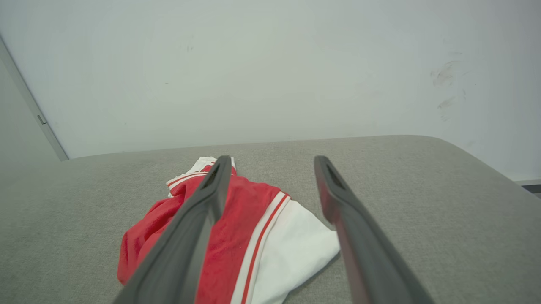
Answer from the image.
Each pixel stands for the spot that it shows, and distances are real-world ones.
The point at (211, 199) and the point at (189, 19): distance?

I get 67.6 cm.

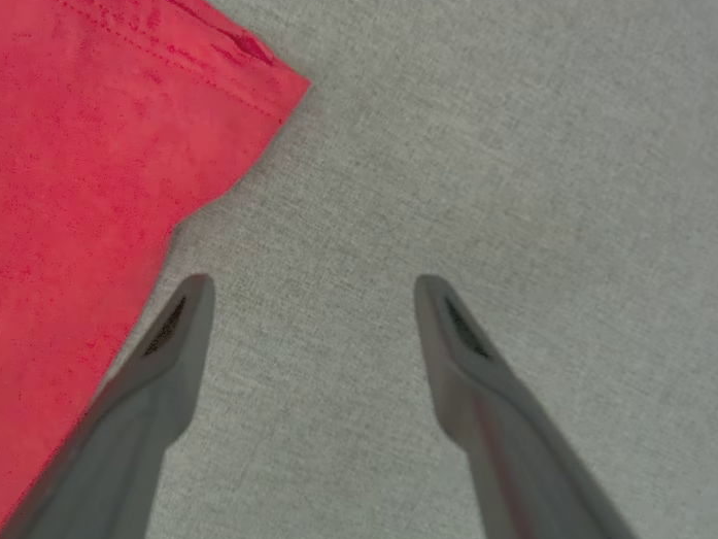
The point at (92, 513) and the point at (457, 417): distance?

I get 5.7 cm.

